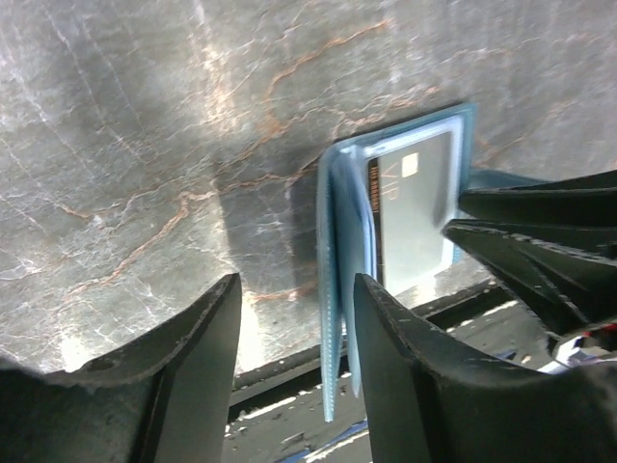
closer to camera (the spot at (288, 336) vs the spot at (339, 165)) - The spot at (339, 165)
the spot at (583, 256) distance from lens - 18 cm
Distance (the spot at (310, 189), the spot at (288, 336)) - 9 cm
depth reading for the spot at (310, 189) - 20 cm
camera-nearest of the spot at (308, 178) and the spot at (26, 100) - The spot at (26, 100)
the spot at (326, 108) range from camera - 18 cm
